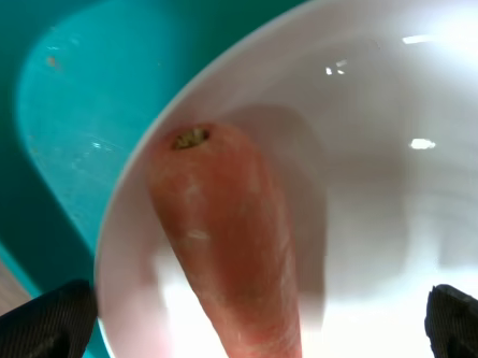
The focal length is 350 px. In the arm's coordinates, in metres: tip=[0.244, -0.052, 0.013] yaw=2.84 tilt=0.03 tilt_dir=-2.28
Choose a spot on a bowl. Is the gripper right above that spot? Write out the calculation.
Bowl: at (413, 94)
Going straight down, the gripper lands at: (258, 251)
Gap right in the picture ≈ 0.040 m
Gap up in the picture ≈ 0.052 m
Picture right, in the arm's axes = (cos(yaw), sin(yaw)) = (cos(2.84), sin(2.84)) = (-0.955, 0.297)
Picture up, in the arm's axes = (-sin(yaw), cos(yaw)) = (-0.297, -0.955)
Move = gap right × picture right + gap up × picture up = 0.040 × (-0.955, 0.297) + 0.052 × (-0.297, -0.955) = (-0.054, -0.038) m
New position = tip + move = (0.244, -0.052) + (-0.054, -0.038) = (0.190, -0.090) m
Length of the move = √((-0.054)² + (-0.038)²) = 0.066 m
Lined up (within 0.02 m)? 0.066 ≥ 0.02, so no
